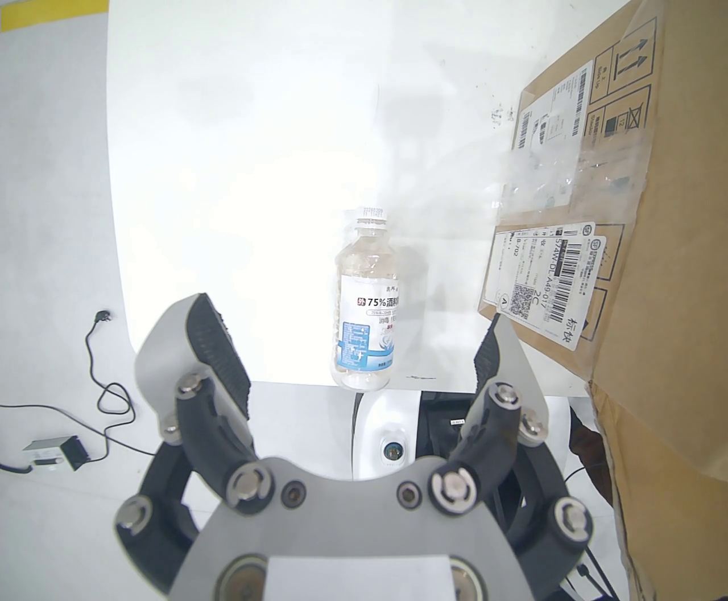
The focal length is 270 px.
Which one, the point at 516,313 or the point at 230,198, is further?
the point at 230,198

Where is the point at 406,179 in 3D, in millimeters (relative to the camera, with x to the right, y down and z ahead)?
(56, -131, 283)

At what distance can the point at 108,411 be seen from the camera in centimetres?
101.3

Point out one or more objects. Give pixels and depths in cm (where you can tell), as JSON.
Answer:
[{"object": "white table", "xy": [228, 141], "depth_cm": 27.2}, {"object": "box", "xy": [671, 285]}, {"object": "bottle", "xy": [367, 301], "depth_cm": 24.5}]

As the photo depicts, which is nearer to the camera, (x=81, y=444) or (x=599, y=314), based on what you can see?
(x=599, y=314)

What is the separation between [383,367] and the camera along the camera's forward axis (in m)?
0.265

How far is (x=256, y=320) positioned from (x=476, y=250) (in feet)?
0.863

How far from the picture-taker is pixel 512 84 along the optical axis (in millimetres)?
259

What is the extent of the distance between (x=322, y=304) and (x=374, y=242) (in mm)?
99

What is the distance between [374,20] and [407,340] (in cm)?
32.9

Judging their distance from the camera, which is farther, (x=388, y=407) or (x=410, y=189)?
(x=388, y=407)

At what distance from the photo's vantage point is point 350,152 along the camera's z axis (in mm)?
276

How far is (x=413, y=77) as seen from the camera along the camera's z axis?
0.259m

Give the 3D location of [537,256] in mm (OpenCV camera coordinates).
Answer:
(147, -38, 212)

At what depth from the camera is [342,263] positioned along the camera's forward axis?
10.20 inches

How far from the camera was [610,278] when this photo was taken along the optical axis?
0.469ft

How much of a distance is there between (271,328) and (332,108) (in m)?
0.244

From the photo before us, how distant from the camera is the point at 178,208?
0.940 ft
